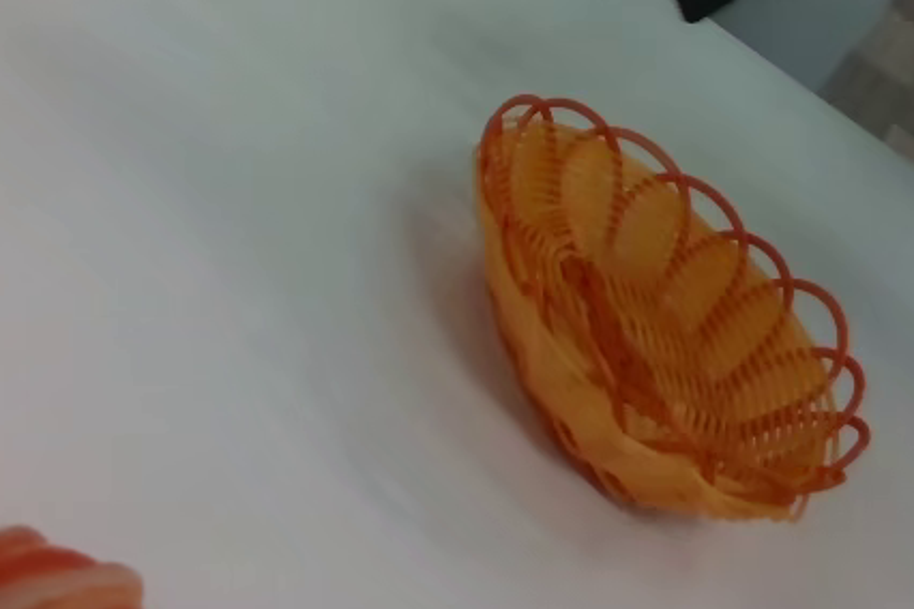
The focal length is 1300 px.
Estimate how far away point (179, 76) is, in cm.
48.1
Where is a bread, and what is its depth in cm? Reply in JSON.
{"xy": [3, 586], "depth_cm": 22.2}
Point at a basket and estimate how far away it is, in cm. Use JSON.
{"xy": [668, 342], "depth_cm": 46.3}
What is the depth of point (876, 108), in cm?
319.5
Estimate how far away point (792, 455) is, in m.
0.420
